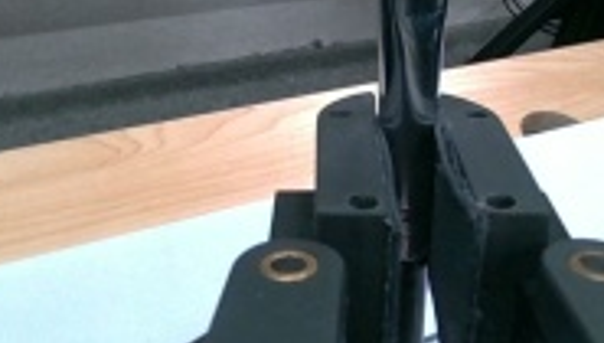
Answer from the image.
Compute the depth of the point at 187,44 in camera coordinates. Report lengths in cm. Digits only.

152.8

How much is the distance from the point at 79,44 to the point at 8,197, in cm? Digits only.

120.4

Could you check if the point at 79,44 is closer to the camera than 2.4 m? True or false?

True.

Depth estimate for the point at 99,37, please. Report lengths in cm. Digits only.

151.6

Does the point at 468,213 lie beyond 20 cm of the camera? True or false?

False.

